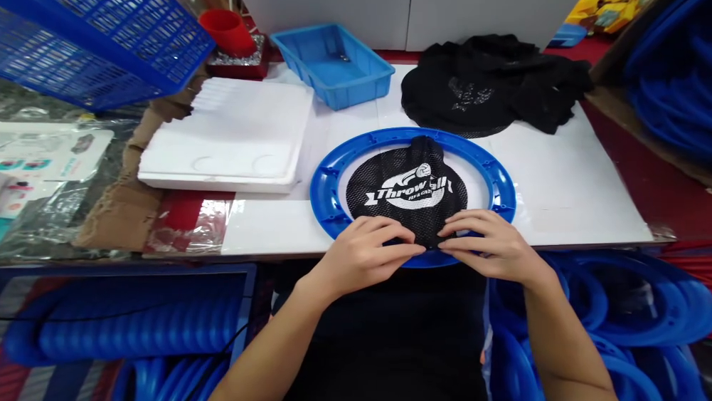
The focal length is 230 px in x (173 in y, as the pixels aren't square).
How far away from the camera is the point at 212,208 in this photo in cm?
36.8

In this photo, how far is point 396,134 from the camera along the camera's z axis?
38.1 centimetres

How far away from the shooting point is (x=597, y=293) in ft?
1.563

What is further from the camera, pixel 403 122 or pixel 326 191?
pixel 403 122

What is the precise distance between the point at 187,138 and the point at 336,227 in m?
0.256

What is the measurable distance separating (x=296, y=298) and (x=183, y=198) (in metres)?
0.252

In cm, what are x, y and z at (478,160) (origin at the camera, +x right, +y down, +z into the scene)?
(19.6, -8.4, 34.0)

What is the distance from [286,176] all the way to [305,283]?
7.09 inches

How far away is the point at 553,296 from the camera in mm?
232

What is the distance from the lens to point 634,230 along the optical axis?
0.275 metres

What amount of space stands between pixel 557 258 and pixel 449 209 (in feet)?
1.908

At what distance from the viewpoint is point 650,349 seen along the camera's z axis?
43.6cm

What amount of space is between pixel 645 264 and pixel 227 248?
0.936 meters

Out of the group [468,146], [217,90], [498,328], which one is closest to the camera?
[468,146]

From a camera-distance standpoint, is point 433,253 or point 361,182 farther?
point 361,182

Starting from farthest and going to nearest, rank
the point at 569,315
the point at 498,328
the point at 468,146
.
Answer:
the point at 498,328, the point at 468,146, the point at 569,315

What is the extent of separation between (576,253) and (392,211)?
0.664 meters

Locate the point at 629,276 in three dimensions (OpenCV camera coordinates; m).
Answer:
(0.830, 0.304, 0.537)

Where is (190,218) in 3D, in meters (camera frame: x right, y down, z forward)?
(-0.220, 0.036, 0.363)

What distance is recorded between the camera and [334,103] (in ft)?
1.370

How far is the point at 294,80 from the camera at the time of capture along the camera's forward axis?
46.8 centimetres

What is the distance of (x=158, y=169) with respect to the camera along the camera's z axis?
1.143ft
